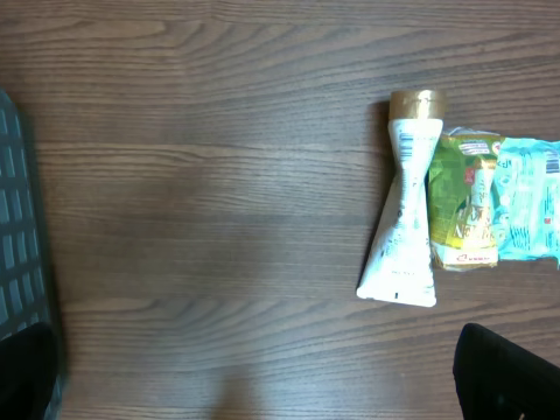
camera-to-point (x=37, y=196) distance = 0.376 m
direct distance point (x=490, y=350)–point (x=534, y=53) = 0.438 m
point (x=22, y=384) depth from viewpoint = 0.076 m
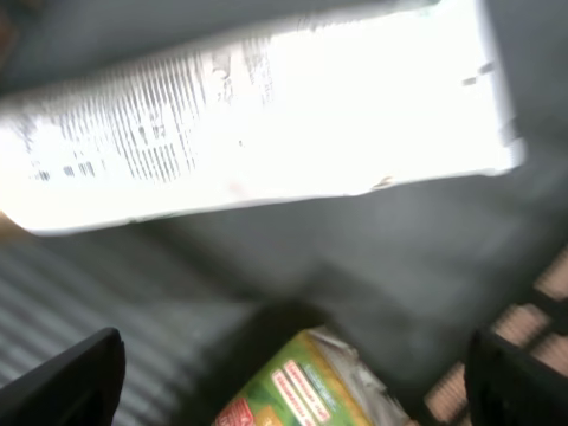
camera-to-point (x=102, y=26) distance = 0.165 m
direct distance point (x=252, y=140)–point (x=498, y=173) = 0.117 m
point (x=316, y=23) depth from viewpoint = 0.148 m
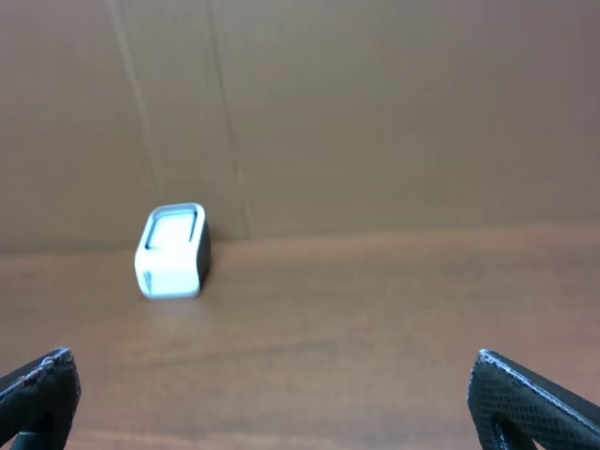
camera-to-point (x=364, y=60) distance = 0.562 m
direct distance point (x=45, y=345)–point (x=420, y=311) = 0.468 m
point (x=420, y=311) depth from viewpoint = 0.480 m
